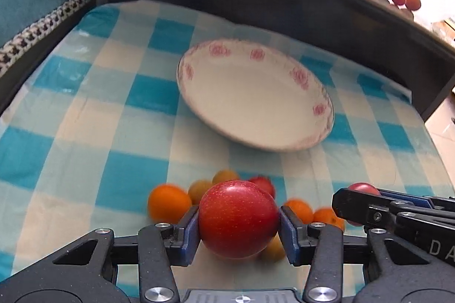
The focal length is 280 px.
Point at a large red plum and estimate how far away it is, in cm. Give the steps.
Location: (238, 219)
Edges: (198, 219), (279, 219)
Size in pixels = 279 − 198 = 81 px
Real size ≈ 4.0 cm
Distance = focal length × real size / size in pixels = 280 × 4.0 / 81 = 13.8 cm
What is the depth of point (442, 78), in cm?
42.8
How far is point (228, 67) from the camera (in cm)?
34.5
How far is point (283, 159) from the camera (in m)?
0.29
